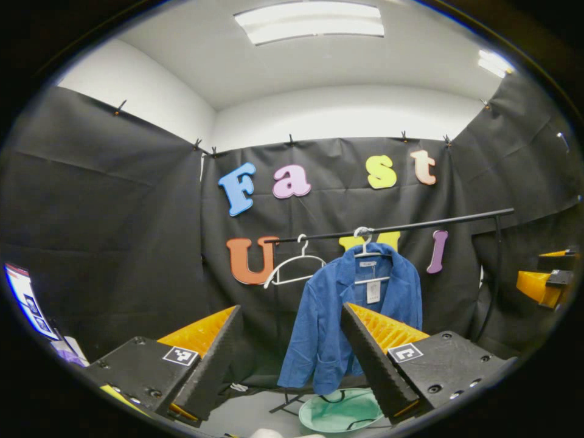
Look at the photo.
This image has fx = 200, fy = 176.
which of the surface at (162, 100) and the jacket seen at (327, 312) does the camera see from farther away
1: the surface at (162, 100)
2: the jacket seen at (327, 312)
1
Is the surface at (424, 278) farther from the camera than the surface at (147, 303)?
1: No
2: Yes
2
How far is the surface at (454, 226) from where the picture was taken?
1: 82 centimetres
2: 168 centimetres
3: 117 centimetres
1
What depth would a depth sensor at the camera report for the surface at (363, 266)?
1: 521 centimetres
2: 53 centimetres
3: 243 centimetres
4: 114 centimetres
2
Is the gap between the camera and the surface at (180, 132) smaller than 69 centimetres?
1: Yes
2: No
2
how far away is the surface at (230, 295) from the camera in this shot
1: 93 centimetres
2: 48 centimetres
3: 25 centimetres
1
